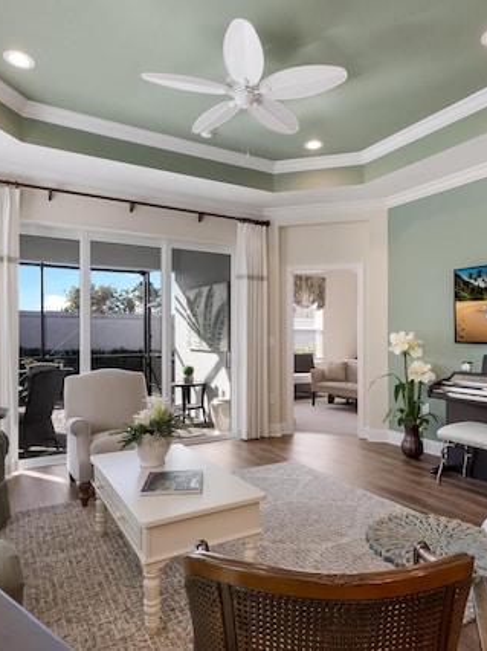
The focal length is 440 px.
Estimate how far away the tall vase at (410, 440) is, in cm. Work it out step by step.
Edges: (412, 424), (411, 459)
Actual size: about 37.2 cm
Size in pixels = sqrt((412 - 411)^2 + (459 - 424)^2) = 35 px
Depth = focal length * actual size / size in pixels = 440 * 37.2 / 35 = 467.7 cm
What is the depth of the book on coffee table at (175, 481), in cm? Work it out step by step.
Edges: (143, 483), (203, 482)
Actual size: about 33.1 cm
Size in pixels = sqrt((203 - 143)^2 + (483 - 482)^2) = 60 px
Depth = focal length * actual size / size in pixels = 440 * 33.1 / 60 = 242.7 cm
